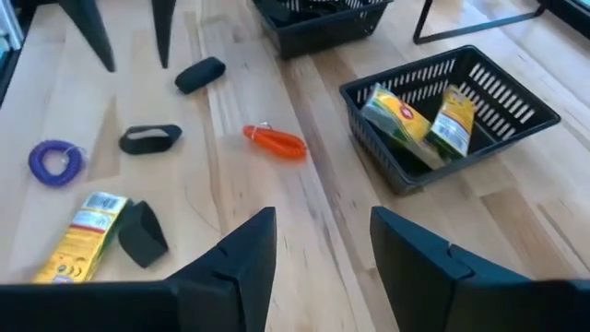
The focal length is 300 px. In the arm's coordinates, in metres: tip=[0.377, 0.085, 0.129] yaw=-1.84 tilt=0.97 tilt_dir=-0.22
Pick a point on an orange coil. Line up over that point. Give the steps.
Orange coil: at (279, 142)
Spot straight below the gripper: (328, 297)
Gap right in the image: about -0.041 m
Gap up in the image: about 0.140 m
Image right, in the arm's axes = (cos(yaw), sin(yaw)) = (cos(-1.84), sin(-1.84)) = (-0.266, -0.964)
Image up, in the arm's axes = (-sin(yaw), cos(yaw)) = (0.964, -0.266)
Move = gap right * image right + gap up * image up = -0.041 * (-0.266, -0.964) + 0.140 * (0.964, -0.266) = (0.146, 0.002) m
Target = tip + move = (0.377, 0.085) + (0.146, 0.002) = (0.523, 0.087) m
Length of the move = sqrt(0.146^2 + 0.002^2) = 0.146 m
Lined up already (within 0.02 m)? 0.146 >= 0.02, so no
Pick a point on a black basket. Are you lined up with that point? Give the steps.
Black basket: at (513, 114)
Spot straight below the gripper: (328, 297)
Gap right in the image: about 0.181 m
Gap up in the image: about 0.152 m
Image right, in the arm's axes = (cos(yaw), sin(yaw)) = (cos(-1.84), sin(-1.84)) = (-0.266, -0.964)
Image up, in the arm's axes = (-sin(yaw), cos(yaw)) = (0.964, -0.266)
Move = gap right * image right + gap up * image up = 0.181 * (-0.266, -0.964) + 0.152 * (0.964, -0.266) = (0.098, -0.215) m
Target = tip + move = (0.377, 0.085) + (0.098, -0.215) = (0.475, -0.130) m
Length of the move = sqrt(0.098^2 + (-0.215)^2) = 0.236 m
Lined up (within 0.02 m)? 0.236 >= 0.02, so no
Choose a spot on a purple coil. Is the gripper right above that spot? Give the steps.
Purple coil: at (53, 180)
Spot straight below the gripper: (328, 297)
Gap right in the image: about -0.247 m
Gap up in the image: about 0.098 m
Image right, in the arm's axes = (cos(yaw), sin(yaw)) = (cos(-1.84), sin(-1.84)) = (-0.266, -0.964)
Image up, in the arm's axes = (-sin(yaw), cos(yaw)) = (0.964, -0.266)
Move = gap right * image right + gap up * image up = -0.247 * (-0.266, -0.964) + 0.098 * (0.964, -0.266) = (0.160, 0.212) m
Target = tip + move = (0.377, 0.085) + (0.160, 0.212) = (0.537, 0.297) m
Length of the move = sqrt(0.160^2 + 0.212^2) = 0.266 m
Lined up (within 0.02 m)? 0.266 >= 0.02, so no
